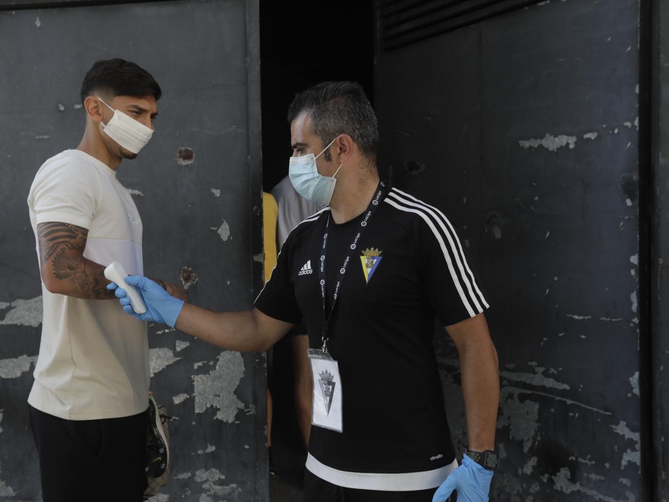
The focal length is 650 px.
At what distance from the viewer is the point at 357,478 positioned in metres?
1.82

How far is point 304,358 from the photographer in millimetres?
3806

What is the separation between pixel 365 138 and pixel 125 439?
1.21 m

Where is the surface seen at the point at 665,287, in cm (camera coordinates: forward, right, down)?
(283, 144, 16)

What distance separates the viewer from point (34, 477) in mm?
3433

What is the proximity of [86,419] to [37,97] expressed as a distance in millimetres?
2050

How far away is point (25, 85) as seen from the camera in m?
3.39

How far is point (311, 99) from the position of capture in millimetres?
2109

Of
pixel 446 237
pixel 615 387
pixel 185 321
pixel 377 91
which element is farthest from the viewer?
pixel 377 91

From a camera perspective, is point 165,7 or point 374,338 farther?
point 165,7

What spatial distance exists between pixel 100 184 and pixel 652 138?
2.28 m

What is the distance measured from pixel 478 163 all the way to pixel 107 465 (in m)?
2.35

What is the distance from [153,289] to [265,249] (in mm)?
1353

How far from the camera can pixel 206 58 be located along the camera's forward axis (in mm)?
3341

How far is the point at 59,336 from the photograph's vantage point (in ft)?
6.60

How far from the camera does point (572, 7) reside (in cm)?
307

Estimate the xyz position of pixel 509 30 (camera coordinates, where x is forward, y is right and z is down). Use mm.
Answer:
(3315, 889, -1121)

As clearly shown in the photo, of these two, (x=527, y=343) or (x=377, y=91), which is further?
(x=377, y=91)

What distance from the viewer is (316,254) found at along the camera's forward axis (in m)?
2.03

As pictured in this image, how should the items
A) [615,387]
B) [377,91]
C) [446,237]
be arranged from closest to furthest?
[446,237] < [615,387] < [377,91]

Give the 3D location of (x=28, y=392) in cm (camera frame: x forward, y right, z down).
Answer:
(340, -158, 73)

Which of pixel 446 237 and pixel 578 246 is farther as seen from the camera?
pixel 578 246

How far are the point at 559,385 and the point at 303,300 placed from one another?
174cm
